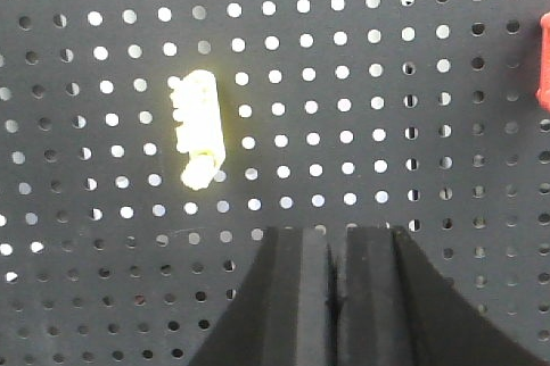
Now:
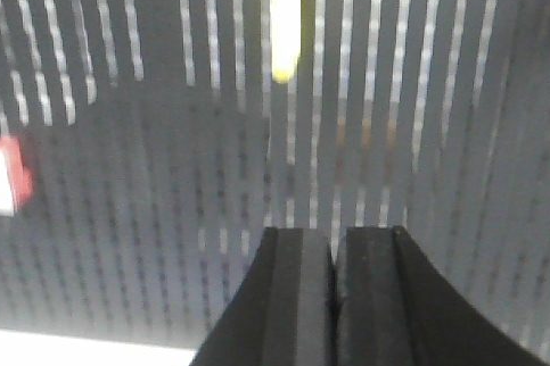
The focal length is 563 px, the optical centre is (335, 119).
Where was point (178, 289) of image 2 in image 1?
out of view
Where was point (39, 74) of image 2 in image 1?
out of view
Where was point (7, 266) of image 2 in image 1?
out of view
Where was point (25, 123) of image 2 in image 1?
out of view
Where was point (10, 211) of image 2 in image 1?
out of view
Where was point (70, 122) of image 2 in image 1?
out of view
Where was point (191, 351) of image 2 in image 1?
out of view
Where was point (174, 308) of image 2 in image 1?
out of view
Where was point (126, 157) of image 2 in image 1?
[27, 346]
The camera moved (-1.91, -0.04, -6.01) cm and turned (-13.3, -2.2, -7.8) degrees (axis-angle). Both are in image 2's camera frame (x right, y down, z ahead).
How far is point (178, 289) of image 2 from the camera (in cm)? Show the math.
Same point in image 1: out of view, so can't triangulate
Depth by eye: about 43.3 cm
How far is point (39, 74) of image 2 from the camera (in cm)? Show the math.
Same point in image 1: out of view, so can't triangulate
Depth by eye: about 36.0 cm
